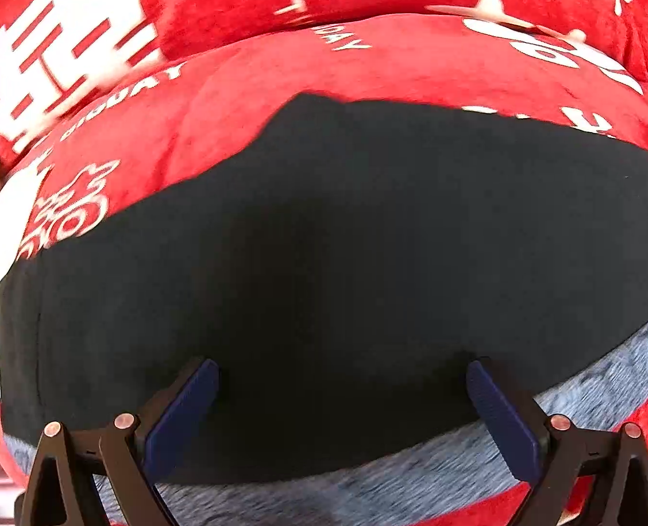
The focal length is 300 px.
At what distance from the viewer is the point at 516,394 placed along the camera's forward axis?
2.75 inches

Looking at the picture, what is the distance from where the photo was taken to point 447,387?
98 millimetres

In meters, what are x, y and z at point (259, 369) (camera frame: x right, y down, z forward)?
(-0.025, 0.041, 0.107)

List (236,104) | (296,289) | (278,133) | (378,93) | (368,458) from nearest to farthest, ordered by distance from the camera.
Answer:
1. (368,458)
2. (296,289)
3. (278,133)
4. (378,93)
5. (236,104)

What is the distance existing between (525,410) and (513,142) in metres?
0.143

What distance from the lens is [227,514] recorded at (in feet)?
0.287

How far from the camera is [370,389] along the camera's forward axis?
3.96 inches

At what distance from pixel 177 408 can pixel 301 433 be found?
0.047 meters

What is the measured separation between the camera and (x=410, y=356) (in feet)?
0.339

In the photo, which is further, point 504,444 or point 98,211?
point 98,211

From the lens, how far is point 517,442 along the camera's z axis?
5.8cm

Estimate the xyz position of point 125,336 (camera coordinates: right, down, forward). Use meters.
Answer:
(-0.099, 0.035, 0.120)

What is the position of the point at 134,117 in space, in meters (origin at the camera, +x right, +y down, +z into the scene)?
(-0.217, -0.166, 0.259)

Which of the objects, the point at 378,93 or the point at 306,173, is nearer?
the point at 306,173

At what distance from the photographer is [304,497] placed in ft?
0.289

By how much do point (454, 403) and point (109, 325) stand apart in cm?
16.5

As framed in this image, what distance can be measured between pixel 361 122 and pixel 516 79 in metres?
0.188

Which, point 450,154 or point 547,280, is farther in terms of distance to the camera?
point 450,154

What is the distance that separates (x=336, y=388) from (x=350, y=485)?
0.040m

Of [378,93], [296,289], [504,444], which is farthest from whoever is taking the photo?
[378,93]

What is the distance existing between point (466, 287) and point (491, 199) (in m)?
0.048

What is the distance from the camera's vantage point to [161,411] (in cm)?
7.1

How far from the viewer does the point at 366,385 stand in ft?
0.332
